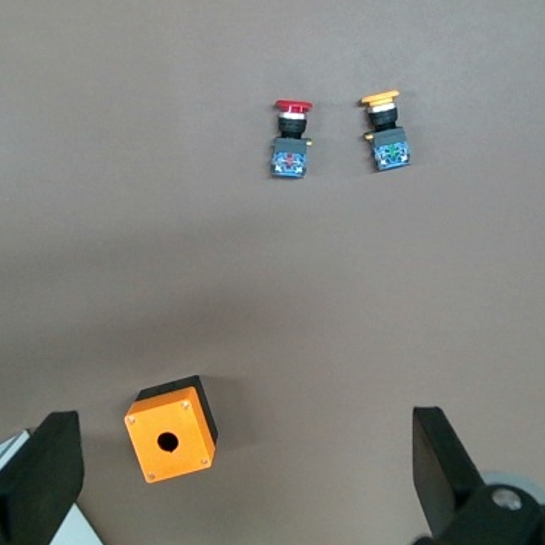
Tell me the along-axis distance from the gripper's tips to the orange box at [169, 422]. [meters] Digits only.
0.389
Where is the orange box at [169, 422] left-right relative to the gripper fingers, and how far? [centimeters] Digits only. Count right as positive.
-10.2
